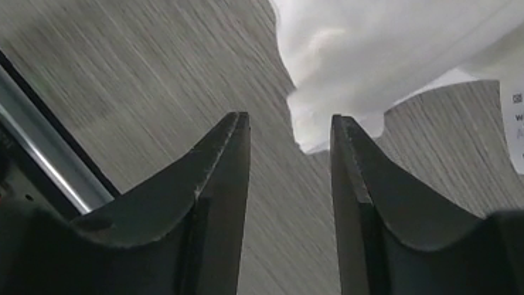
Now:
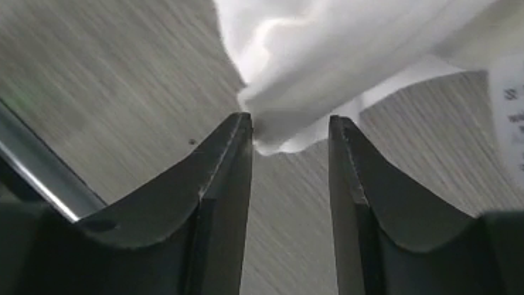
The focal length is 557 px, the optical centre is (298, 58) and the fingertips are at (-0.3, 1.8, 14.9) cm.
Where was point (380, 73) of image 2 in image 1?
[417, 79]
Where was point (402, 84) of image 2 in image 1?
[430, 88]
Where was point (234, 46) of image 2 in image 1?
[289, 49]
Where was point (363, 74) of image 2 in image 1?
[403, 79]
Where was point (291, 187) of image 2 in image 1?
[300, 178]
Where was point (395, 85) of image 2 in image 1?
[424, 89]
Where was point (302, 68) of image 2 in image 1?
[347, 68]
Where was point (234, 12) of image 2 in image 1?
[296, 20]
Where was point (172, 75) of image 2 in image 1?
[205, 72]
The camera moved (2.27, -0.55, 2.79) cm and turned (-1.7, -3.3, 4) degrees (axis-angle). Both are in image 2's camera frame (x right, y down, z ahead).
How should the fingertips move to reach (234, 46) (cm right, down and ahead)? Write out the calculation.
In image 1: (289, 49)
Lens distortion: small
Corrected for the turn = (289, 49) rotated by (1.7, 3.3, -4) degrees = (320, 32)
Parallax in x = 320 - 234 = 86 px
Pixels from centre = 320 - 298 = 22 px
Depth = (focal length * move right - pixels from centre * move ahead) / parallax = (557 * 2.27 - 22 * 2.79) / 86 = (1264.39 - 61.38) / 86 = 1203.01 / 86 = 14.0 cm
Right of the camera = (x - centre x) * depth / focal length = (234 - 298) * 14.0 / 557 = -1.6 cm
Down from the camera = (y - centre y) * depth / focal length = (46 - 58) * 14.0 / 557 = -0.3 cm
Offset = (right, down, depth) - fingertips = (-1.6, -0.3, 14.0) - (-0.3, 1.8, 14.9) = (-1.3, -2.1, -0.9) cm
Between the fingers? no
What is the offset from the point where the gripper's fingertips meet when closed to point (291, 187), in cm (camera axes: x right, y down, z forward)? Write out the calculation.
In image 1: (300, 178)
Lens distortion: small
Corrected for the turn = (300, 178) rotated by (1.7, 3.3, -4) degrees = (340, 160)
Parallax in x = 340 - 291 = 49 px
Pixels from centre = 340 - 298 = 42 px
Depth = (focal length * move right - pixels from centre * move ahead) / parallax = (557 * 2.27 - 42 * 2.79) / 49 = (1264.39 - 117.18) / 49 = 1147.21 / 49 = 23.4 cm
Right of the camera = (x - centre x) * depth / focal length = (291 - 298) * 23.4 / 557 = -0.3 cm
Down from the camera = (y - centre y) * depth / focal length = (187 - 58) * 23.4 / 557 = 5.4 cm
Offset = (right, down, depth) - fingertips = (-0.3, 5.4, 23.4) - (-0.3, 1.8, 14.9) = (0.0, 3.6, 8.5) cm
Between the fingers? no
